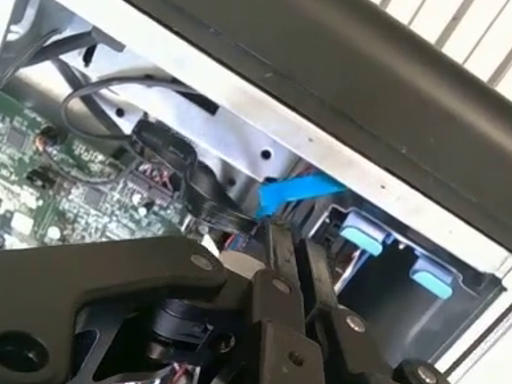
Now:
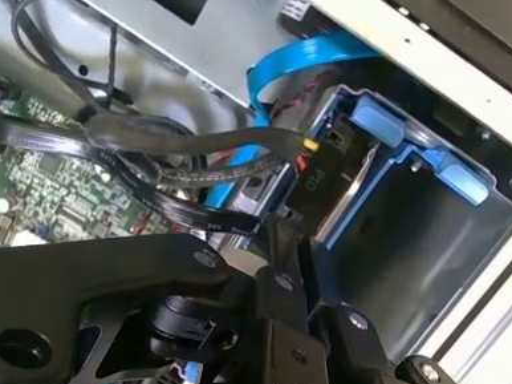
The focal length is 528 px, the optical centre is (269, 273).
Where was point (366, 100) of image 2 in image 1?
[354, 215]
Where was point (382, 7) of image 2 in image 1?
[363, 161]
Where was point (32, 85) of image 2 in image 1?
[76, 129]
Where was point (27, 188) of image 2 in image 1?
[74, 216]
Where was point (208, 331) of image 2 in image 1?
moved
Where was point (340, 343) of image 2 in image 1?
on the gripper
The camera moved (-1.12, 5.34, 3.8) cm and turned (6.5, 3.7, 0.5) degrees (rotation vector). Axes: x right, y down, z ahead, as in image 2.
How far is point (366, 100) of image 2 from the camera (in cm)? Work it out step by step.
In image 1: (354, 215)
Lens distortion: small
Corrected for the turn = (354, 215) rotated by (-6.5, -3.7, -0.5) degrees = (319, 275)
Shift in y = 275 - 100 = 175 px
Pixels from centre = 275 - 273 = 2 px
Depth = (focal length * move down - pixels from centre * move ahead) / shift = (528 * 5.34 - 2 * 3.8) / 175 = (2819.52 - 7.6) / 175 = 2811.92 / 175 = 16.1 cm
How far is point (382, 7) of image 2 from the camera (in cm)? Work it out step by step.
In image 1: (363, 161)
Lens distortion: small
Corrected for the turn = (363, 161) rotated by (-6.5, -3.7, -0.5) degrees = (326, 222)
Shift in y = 222 - 7 = 215 px
Pixels from centre = 222 - 273 = -51 px
Depth = (focal length * move down - pixels from centre * move ahead) / shift = (528 * 5.34 - (-51) * 3.8) / 215 = (2819.52 - (-193.8)) / 215 = 3013.32 / 215 = 14.0 cm
